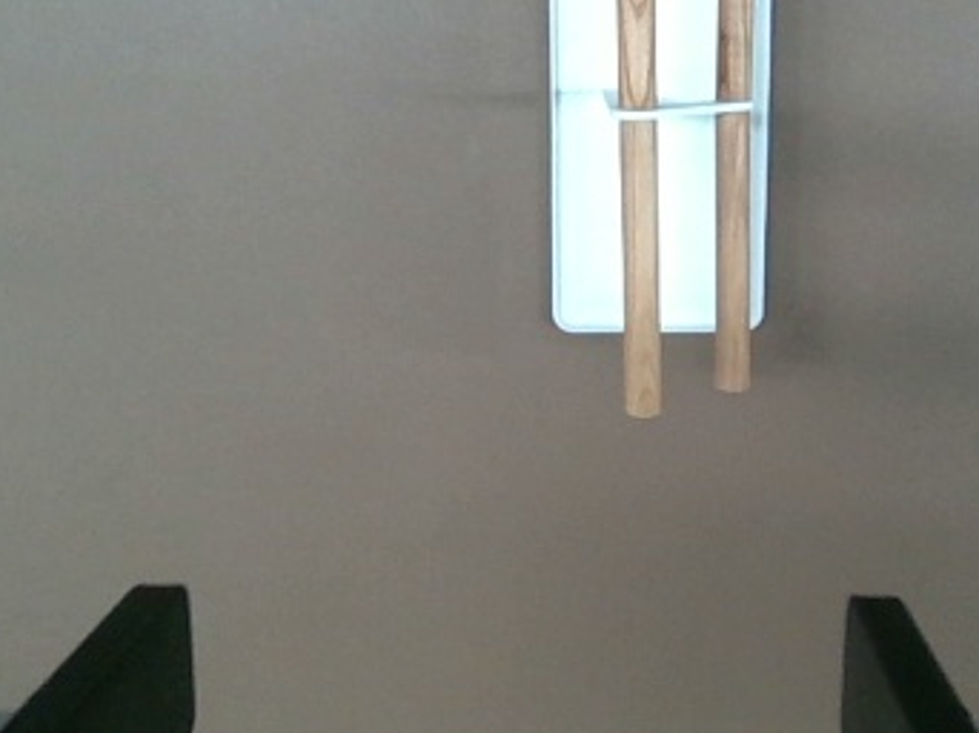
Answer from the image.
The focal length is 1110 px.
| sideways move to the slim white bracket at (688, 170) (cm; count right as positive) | 6 |
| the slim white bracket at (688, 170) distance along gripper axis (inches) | 14 |
